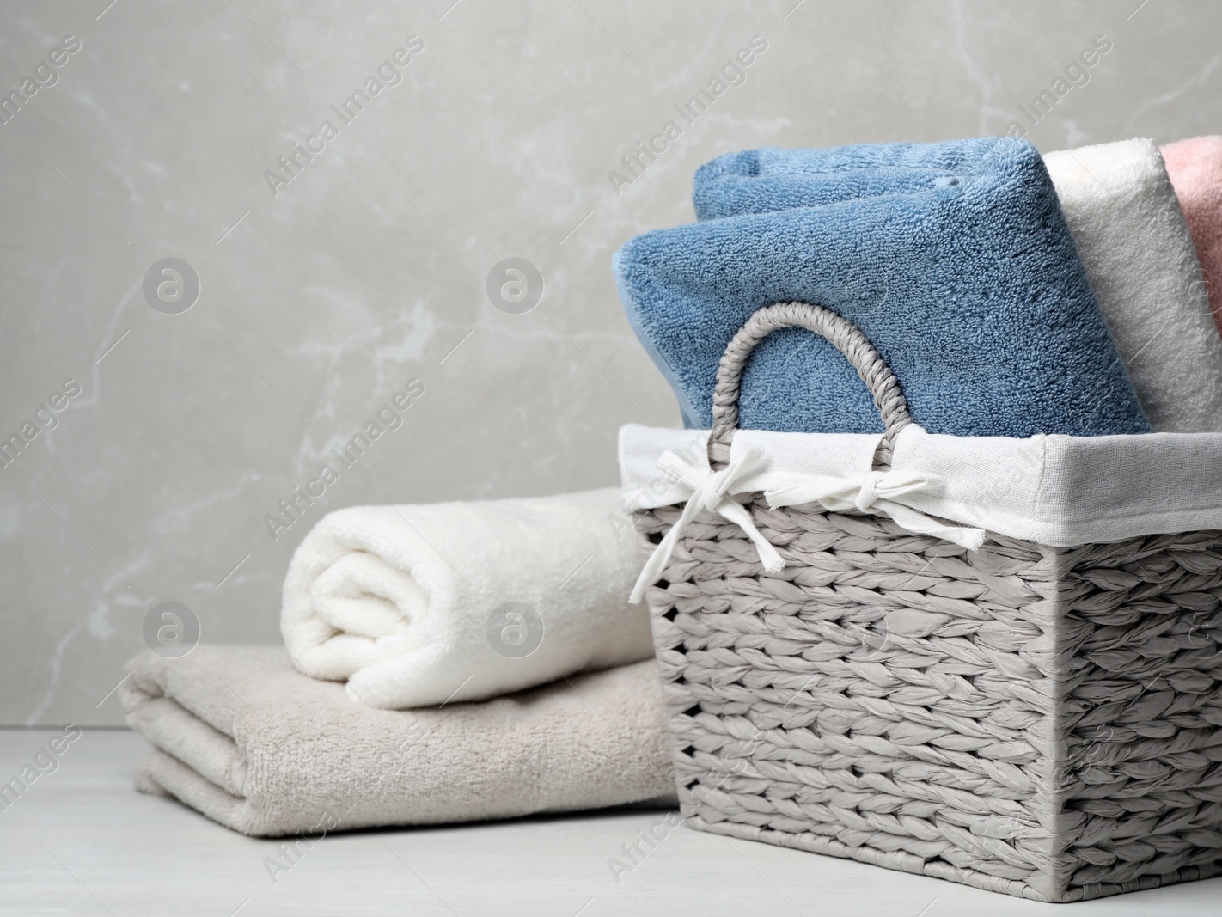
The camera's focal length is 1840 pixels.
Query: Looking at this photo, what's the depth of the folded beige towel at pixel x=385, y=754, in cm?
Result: 97.1 cm.
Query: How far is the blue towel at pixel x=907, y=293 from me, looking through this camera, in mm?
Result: 872 mm.
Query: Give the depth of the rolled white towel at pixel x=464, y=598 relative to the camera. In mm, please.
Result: 983 mm.
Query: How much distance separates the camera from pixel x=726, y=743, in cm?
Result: 98.0 cm.
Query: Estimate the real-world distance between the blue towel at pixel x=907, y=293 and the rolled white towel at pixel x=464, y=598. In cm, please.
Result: 29.2 cm.
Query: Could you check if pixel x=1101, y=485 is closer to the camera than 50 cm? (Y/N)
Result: N.
